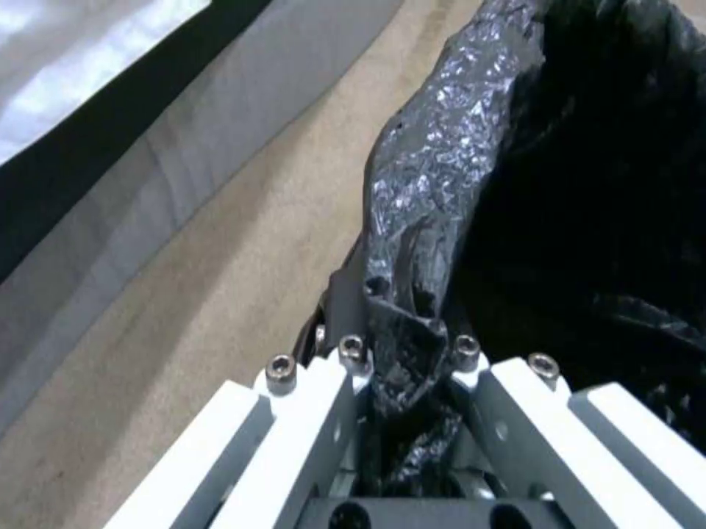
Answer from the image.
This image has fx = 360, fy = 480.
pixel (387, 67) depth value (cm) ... 82
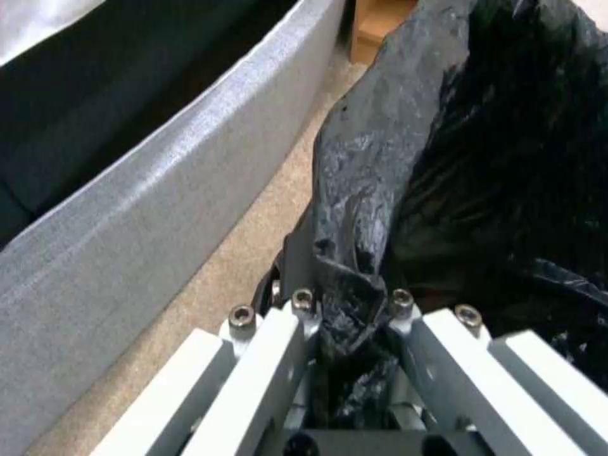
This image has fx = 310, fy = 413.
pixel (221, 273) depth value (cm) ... 48
